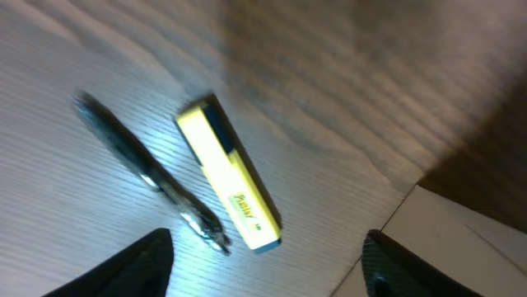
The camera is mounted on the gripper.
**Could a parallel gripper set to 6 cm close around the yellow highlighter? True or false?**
True.

